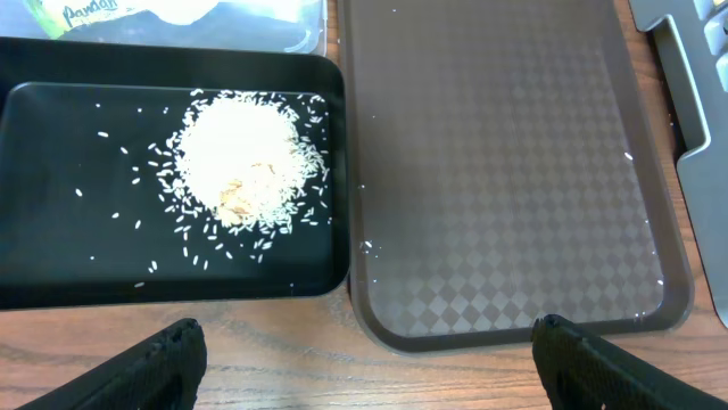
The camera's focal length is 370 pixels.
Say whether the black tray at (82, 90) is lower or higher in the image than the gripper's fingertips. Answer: higher
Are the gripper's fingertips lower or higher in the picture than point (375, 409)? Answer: higher
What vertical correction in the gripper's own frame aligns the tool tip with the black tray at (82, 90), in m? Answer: up 0.026
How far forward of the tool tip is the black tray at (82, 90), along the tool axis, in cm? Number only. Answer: 23.5
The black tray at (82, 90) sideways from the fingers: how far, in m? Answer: left 0.230
